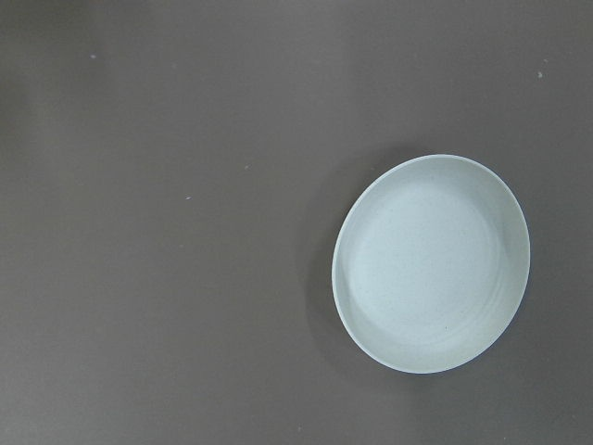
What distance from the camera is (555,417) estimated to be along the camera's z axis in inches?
18.59

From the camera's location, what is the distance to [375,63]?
1.272 ft

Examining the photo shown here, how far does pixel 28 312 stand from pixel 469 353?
0.388 metres

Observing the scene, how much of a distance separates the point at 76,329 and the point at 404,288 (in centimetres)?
28.9

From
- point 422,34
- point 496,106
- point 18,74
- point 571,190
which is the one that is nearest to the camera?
point 18,74

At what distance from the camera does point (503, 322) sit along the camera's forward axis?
0.421 meters

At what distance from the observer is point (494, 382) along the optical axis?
1.476 ft

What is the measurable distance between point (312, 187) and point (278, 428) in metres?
0.222

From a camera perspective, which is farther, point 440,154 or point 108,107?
point 440,154

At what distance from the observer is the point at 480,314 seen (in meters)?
0.429

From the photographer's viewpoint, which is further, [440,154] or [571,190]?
[571,190]

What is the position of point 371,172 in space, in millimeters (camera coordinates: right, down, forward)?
(68, -48, 398)

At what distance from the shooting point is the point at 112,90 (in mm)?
337

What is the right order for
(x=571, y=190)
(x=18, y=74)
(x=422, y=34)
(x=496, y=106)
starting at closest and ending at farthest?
(x=18, y=74)
(x=422, y=34)
(x=496, y=106)
(x=571, y=190)

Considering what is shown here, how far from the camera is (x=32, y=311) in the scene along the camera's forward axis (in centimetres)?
33.6

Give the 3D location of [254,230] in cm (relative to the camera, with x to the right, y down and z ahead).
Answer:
(-3.7, 0.5, 37.4)

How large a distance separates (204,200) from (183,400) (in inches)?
6.79

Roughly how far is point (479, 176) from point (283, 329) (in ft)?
0.758

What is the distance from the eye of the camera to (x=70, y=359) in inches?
13.62

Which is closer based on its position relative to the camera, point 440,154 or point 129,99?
point 129,99

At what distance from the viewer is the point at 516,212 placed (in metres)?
0.415

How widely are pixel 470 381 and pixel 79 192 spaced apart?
40.9cm

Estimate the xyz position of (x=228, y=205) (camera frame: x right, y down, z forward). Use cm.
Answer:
(-5.8, -1.7, 36.6)
